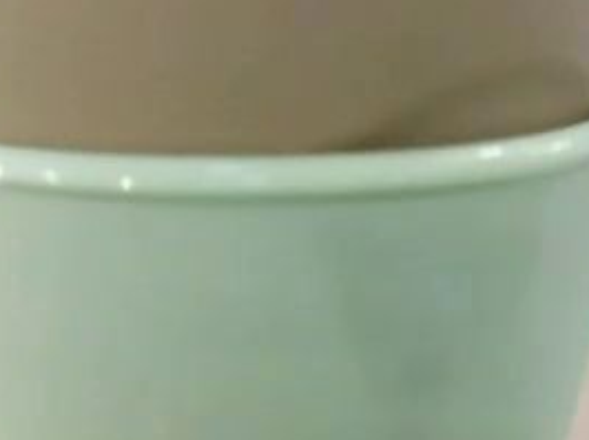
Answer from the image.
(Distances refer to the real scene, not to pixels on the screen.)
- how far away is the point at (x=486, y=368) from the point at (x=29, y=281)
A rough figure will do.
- ~38 mm
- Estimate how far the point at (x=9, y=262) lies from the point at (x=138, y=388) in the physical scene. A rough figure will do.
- ~14 mm
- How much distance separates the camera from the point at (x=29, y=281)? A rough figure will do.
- ~61 mm
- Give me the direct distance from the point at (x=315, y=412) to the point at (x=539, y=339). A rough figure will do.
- ~21 mm
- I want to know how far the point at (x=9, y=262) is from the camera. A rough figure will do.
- ~61 mm
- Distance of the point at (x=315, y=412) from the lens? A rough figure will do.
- ~62 mm
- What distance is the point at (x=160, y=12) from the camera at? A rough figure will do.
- ~54 mm
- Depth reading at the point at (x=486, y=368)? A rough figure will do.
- ~65 mm
